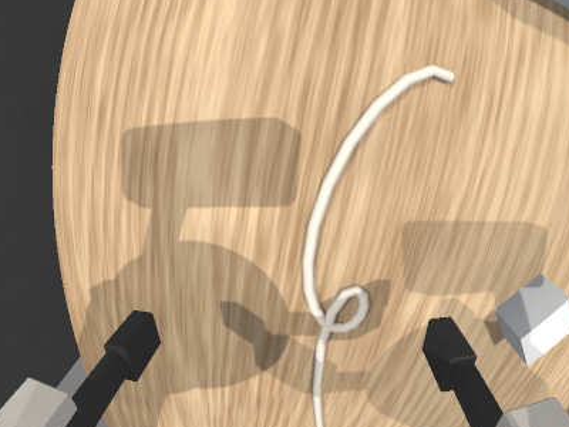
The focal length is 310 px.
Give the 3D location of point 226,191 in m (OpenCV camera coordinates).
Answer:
(-0.023, -0.009, 0.122)

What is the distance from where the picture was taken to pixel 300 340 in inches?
5.55

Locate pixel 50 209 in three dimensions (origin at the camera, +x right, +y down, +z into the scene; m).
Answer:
(-0.374, -0.008, 0.396)

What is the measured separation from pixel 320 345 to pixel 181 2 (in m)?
0.162

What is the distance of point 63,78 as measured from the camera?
0.110m

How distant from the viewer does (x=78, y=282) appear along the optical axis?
5.53 inches

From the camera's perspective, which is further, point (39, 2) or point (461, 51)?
point (39, 2)

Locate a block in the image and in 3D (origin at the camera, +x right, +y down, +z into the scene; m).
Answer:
(535, 318), at (0.119, 0.050, 0.107)

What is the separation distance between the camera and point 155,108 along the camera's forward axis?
11.4 centimetres

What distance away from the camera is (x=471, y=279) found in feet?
0.417

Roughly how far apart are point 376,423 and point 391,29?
0.215 metres

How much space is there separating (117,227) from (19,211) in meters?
0.356

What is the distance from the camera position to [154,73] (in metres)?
0.109

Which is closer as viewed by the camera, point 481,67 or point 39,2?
point 481,67

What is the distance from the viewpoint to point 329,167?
0.117 m

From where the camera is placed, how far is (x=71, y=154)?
0.121 meters

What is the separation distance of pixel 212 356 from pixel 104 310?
0.065 metres
